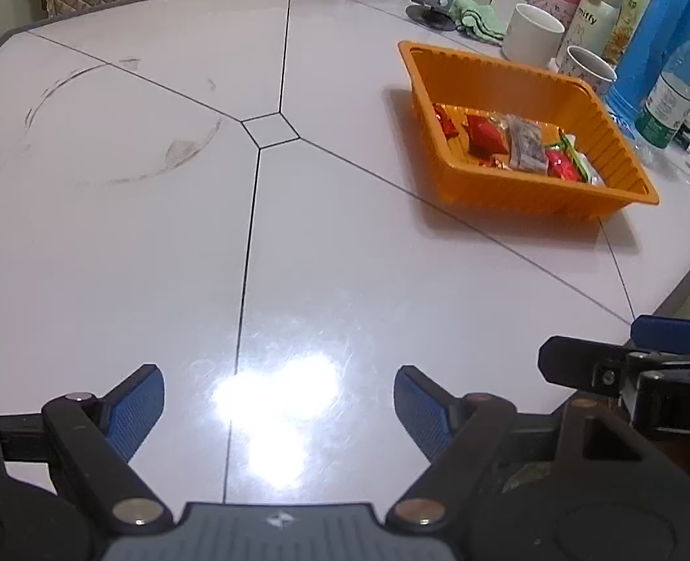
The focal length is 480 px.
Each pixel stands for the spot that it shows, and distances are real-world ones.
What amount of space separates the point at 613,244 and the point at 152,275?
1.549 ft

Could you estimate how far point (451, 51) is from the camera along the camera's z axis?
505 mm

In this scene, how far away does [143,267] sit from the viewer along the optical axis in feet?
1.15

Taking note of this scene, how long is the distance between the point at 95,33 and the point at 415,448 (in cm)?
61.5

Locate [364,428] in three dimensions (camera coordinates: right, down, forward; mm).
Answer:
(15, 102, 320)

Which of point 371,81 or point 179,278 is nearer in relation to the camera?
point 179,278

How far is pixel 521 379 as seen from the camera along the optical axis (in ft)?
1.21

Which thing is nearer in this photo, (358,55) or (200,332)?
(200,332)

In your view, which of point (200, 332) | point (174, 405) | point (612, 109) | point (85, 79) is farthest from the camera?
point (612, 109)

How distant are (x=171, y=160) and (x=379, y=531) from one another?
0.42 m

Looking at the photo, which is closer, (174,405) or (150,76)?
(174,405)

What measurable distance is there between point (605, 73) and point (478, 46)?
8.14 inches

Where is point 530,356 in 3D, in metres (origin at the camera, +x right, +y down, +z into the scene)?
(0.157, 0.064, 0.380)

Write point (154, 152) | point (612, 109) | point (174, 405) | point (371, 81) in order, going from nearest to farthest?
1. point (174, 405)
2. point (154, 152)
3. point (371, 81)
4. point (612, 109)

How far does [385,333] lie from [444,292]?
2.68 inches

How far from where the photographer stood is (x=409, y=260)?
1.336ft

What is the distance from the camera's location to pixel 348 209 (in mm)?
424

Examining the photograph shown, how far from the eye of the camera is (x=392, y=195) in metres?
0.45

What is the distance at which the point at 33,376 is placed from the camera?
0.928 feet

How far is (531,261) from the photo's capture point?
0.44m

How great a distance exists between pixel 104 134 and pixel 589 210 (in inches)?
20.25

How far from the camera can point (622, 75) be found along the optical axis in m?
0.64

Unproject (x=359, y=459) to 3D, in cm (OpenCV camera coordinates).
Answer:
(1.2, 12.0, 30.8)
